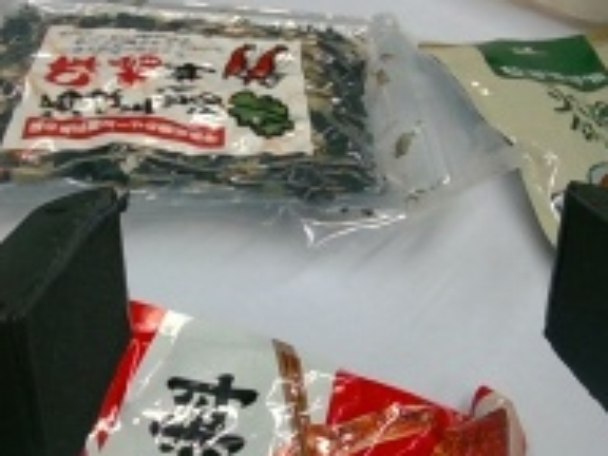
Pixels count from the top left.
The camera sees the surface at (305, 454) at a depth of 17.9 centimetres.
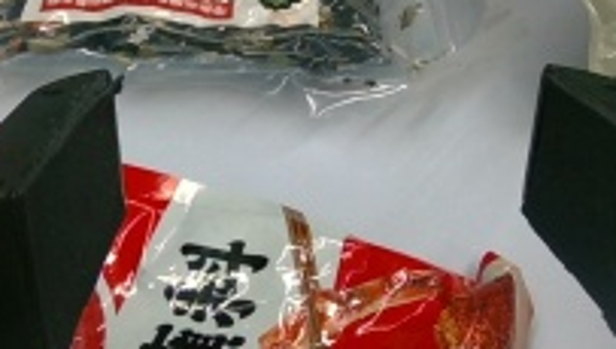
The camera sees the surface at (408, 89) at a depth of 26.5 centimetres.
